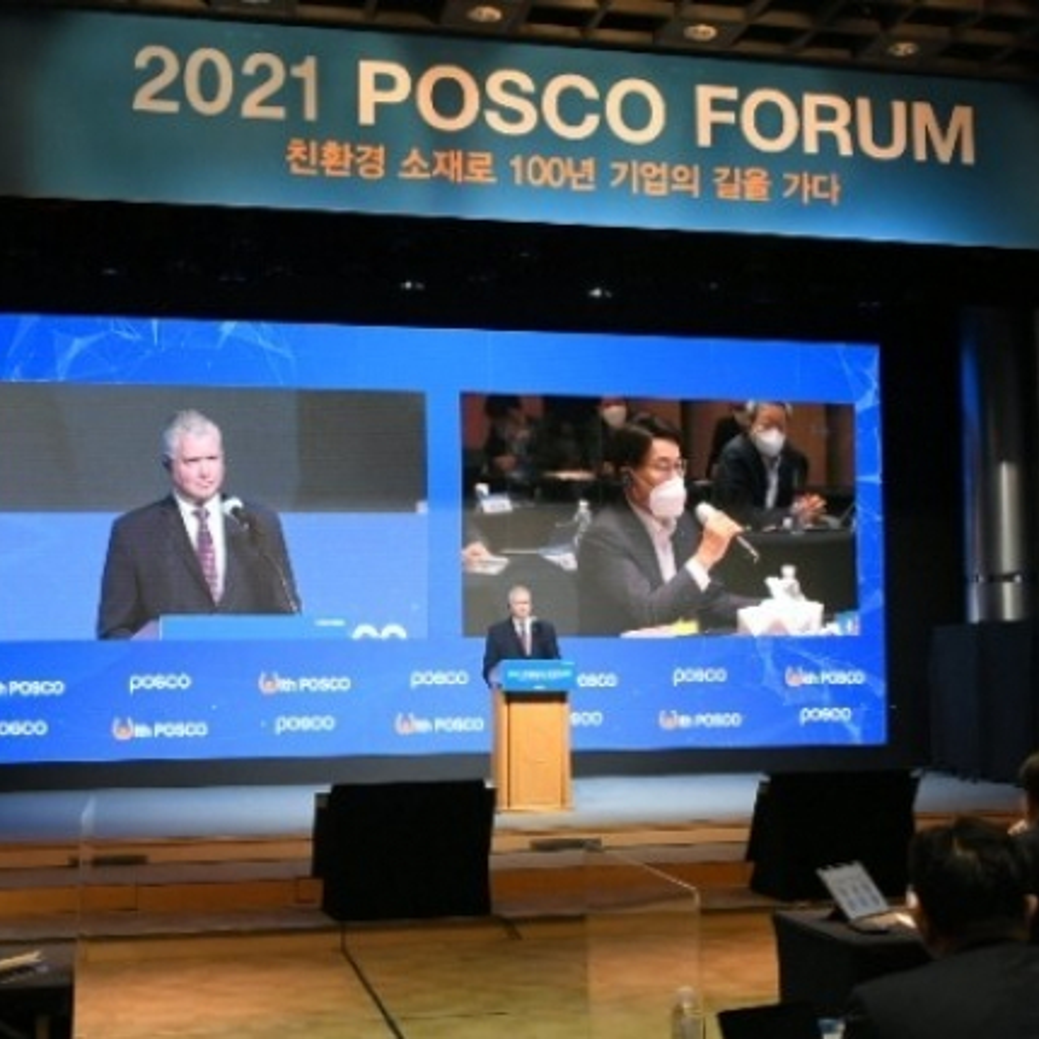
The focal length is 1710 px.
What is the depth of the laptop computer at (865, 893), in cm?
446.9
